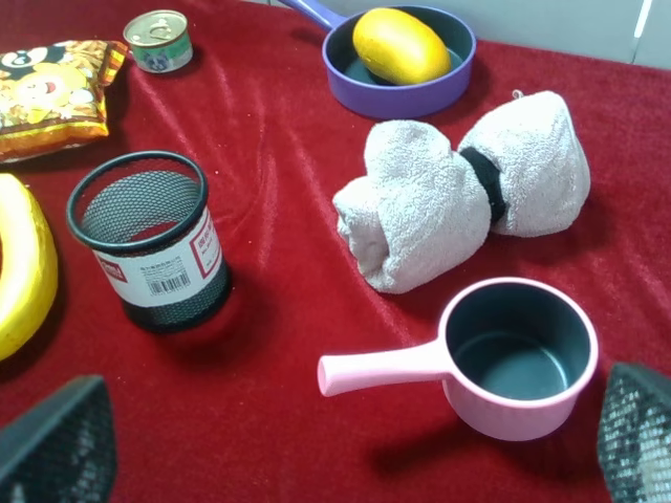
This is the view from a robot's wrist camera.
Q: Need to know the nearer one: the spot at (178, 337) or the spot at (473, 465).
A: the spot at (473, 465)
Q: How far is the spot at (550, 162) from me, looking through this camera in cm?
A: 44.1 cm
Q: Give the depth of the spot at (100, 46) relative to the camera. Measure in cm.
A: 64.5 cm
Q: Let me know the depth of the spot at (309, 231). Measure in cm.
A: 50.9 cm
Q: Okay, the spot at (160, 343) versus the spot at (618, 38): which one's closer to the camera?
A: the spot at (160, 343)
